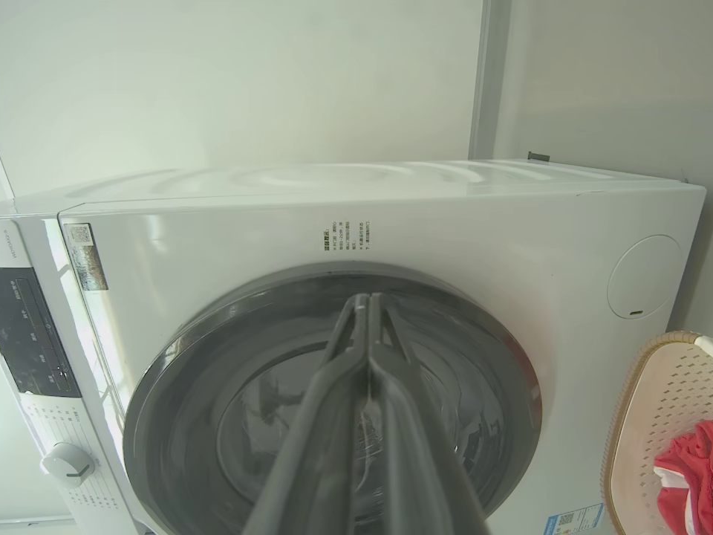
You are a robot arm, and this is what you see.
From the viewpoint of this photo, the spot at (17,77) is 32.1 inches away.
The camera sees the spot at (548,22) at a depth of 30.1 inches.
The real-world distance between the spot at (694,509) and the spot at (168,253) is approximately 24.3 inches.
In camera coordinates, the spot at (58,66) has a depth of 32.1 inches.
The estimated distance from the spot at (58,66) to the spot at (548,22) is 40.2 inches.
